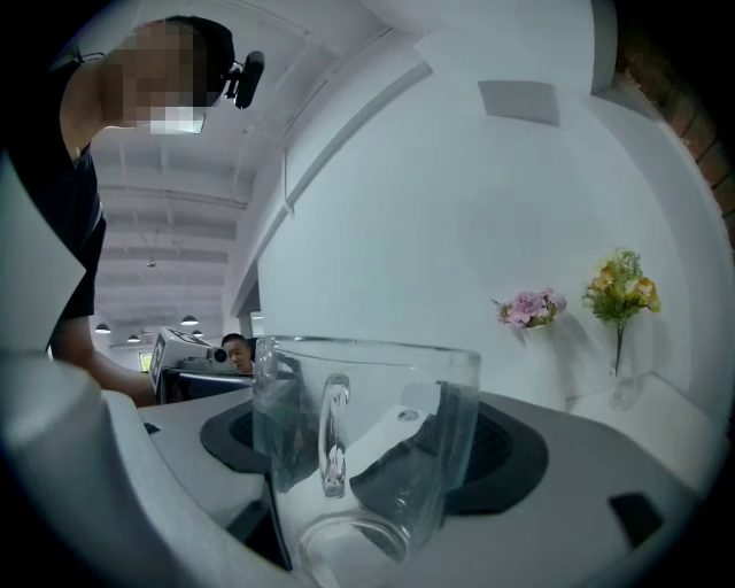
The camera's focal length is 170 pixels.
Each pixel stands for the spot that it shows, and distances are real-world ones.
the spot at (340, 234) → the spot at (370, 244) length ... 0.213 meters
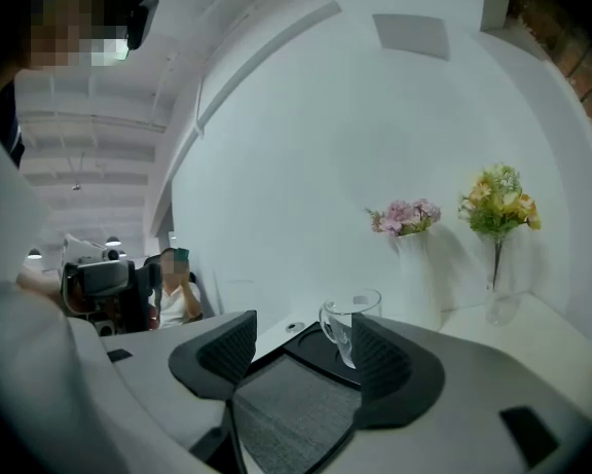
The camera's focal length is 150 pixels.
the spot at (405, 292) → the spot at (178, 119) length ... 2.582 meters
